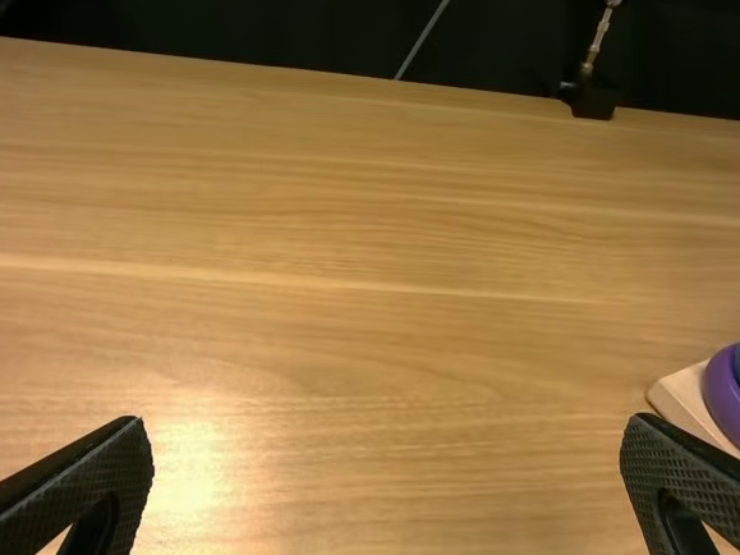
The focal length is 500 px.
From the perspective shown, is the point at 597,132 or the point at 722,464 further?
the point at 597,132

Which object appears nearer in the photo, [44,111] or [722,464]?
[722,464]

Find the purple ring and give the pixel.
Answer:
(734, 411)

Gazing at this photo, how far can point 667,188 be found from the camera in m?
0.455

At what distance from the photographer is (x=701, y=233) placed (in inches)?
15.91

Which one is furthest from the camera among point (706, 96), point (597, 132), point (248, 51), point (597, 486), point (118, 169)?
point (706, 96)

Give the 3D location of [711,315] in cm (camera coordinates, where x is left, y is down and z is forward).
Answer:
(-22.9, 2.5, 32.8)

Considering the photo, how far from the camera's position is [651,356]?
0.294 metres

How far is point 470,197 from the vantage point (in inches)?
15.98

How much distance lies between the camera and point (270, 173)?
0.399m

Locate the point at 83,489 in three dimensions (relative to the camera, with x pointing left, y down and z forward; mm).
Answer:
(38, 28, 67)

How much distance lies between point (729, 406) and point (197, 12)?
633mm

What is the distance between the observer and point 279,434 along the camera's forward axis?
9.16 inches

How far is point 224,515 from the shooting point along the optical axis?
0.665ft

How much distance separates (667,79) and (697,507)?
2.613 feet

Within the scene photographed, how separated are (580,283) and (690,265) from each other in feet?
0.337

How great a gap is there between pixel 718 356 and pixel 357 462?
19.4cm

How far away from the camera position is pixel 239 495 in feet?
0.688
